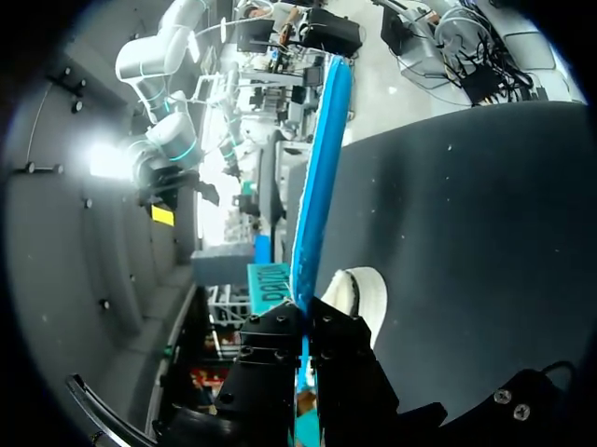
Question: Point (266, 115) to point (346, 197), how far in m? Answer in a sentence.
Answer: Taking depth into account, point (266, 115) and point (346, 197) are 3.76 meters apart.

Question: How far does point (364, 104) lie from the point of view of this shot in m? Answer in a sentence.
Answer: Along the camera's viewing axis, point (364, 104) is 1.41 meters out.

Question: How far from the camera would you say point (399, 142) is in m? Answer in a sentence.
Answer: The camera sees point (399, 142) at a depth of 0.20 meters.

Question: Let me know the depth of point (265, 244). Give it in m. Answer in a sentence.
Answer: The range from the camera to point (265, 244) is 1.54 meters.

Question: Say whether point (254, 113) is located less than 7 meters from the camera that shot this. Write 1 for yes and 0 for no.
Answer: 1

